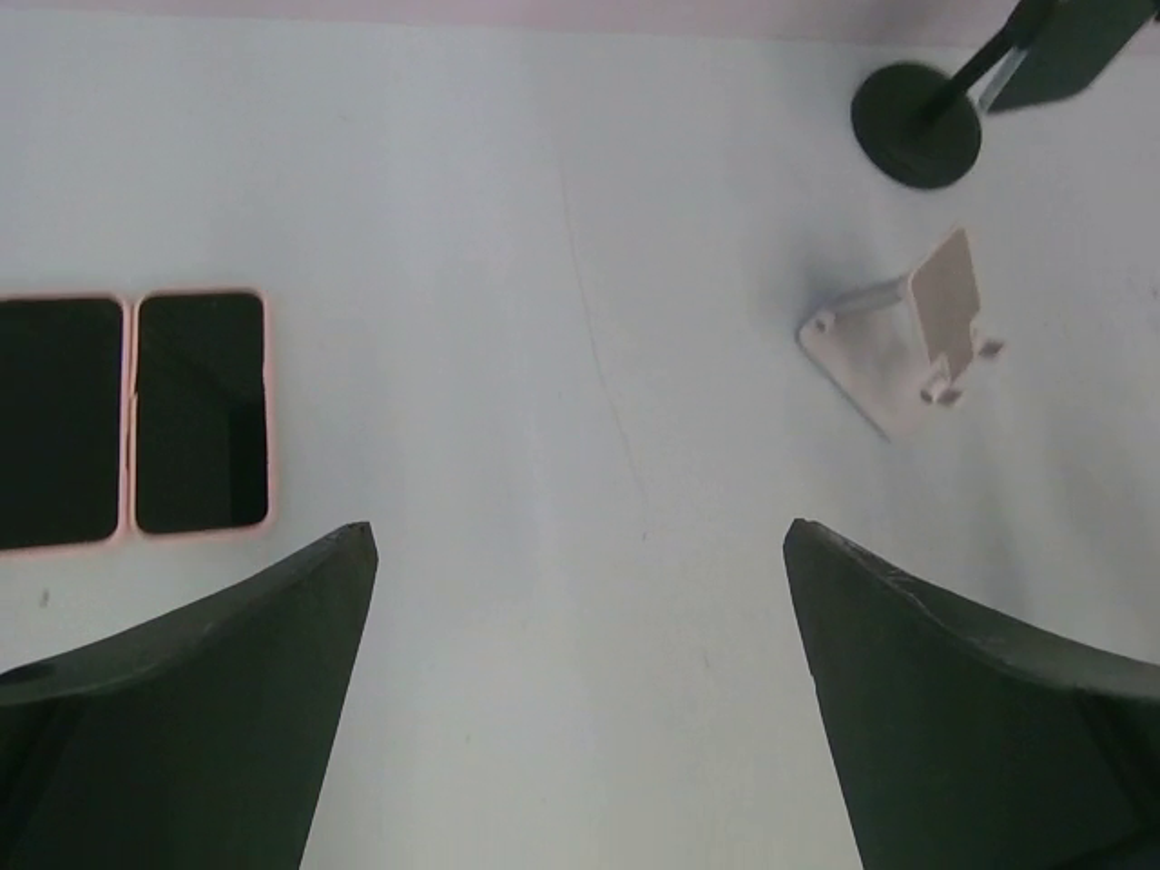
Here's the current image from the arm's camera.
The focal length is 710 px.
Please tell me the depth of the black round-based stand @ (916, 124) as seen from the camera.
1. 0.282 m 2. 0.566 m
2
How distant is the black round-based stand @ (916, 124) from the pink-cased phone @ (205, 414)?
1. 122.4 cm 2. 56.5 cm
2
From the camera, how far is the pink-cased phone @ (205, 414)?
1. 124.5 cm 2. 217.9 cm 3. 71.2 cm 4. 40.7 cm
4
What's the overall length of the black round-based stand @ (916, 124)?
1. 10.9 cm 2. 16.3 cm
1
